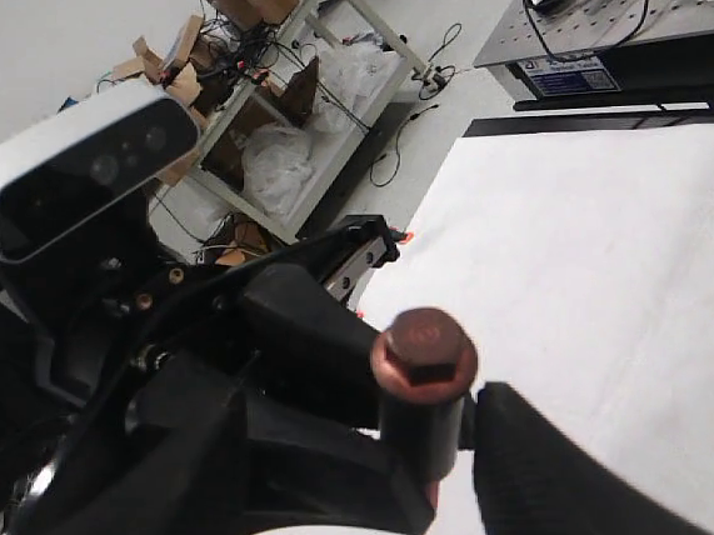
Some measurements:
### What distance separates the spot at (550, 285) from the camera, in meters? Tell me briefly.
The spot at (550, 285) is at a depth of 0.608 m.

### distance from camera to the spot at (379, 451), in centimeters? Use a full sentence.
From the lens, the spot at (379, 451) is about 12.2 cm away.

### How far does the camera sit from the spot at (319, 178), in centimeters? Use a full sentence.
Seen from the camera, the spot at (319, 178) lies at a depth of 267.1 cm.

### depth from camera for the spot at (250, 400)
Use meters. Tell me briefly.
The depth of the spot at (250, 400) is 0.132 m.

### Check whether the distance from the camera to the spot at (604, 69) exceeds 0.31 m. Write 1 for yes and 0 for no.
1

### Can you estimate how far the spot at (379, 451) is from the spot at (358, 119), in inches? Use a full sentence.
The vector from the spot at (358, 119) to the spot at (379, 451) has a length of 104.5 in.

